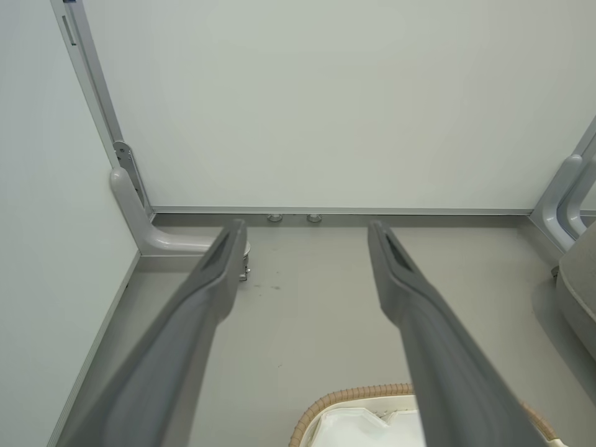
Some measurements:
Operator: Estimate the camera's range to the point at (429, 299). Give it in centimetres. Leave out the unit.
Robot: 7.6
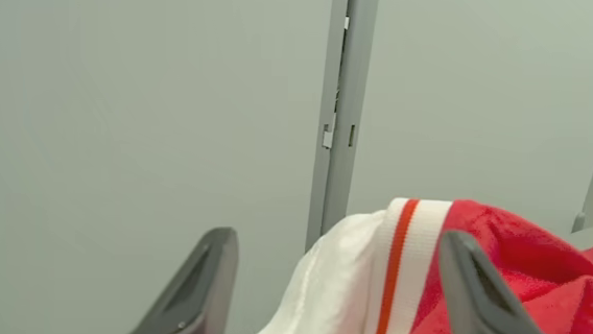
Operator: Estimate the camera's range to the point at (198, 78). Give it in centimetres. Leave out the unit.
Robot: 62.8
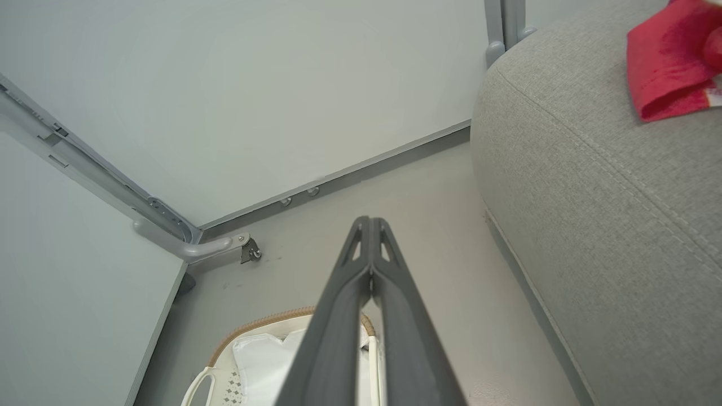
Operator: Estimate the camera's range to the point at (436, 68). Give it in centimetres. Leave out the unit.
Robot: 60.3
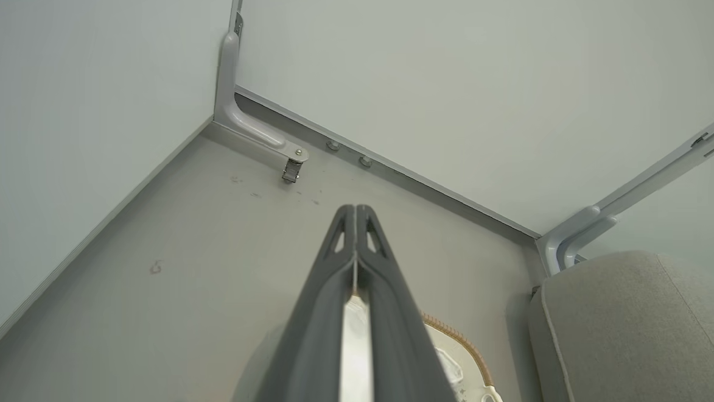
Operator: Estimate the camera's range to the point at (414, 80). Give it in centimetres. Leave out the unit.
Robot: 61.5
